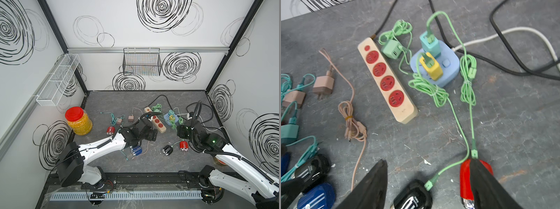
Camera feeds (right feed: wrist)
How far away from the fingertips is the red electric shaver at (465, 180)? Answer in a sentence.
The Euclidean distance from the gripper fingertips to the red electric shaver at (465, 180) is 7 inches.
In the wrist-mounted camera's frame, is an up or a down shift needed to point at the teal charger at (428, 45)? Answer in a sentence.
The gripper, to aim squarely at the teal charger at (428, 45), must move in the image up.
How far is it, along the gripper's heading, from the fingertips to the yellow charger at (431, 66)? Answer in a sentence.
The approach-axis offset between the TCP and the yellow charger at (431, 66) is 7 inches.
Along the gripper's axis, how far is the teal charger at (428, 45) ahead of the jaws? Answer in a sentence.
Along where the gripper points, the separation between its tips and the teal charger at (428, 45) is 9 inches.
